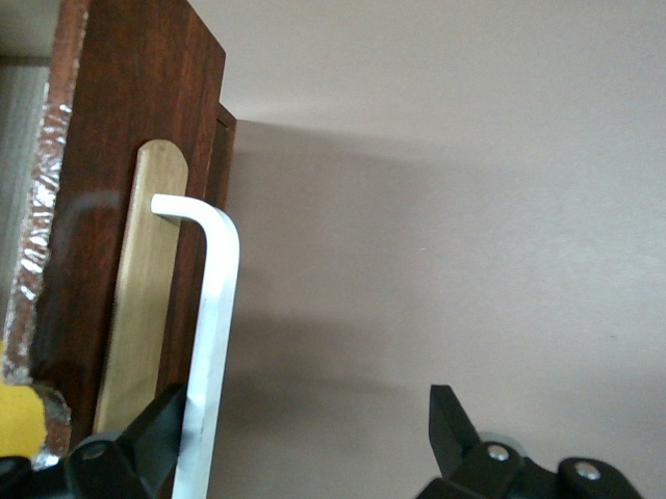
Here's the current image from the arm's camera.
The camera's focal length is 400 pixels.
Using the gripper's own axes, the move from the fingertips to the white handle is 2.9 cm to the left, 5.9 cm up and 2.1 cm back.
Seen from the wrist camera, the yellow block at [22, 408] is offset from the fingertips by 10.7 cm to the left.
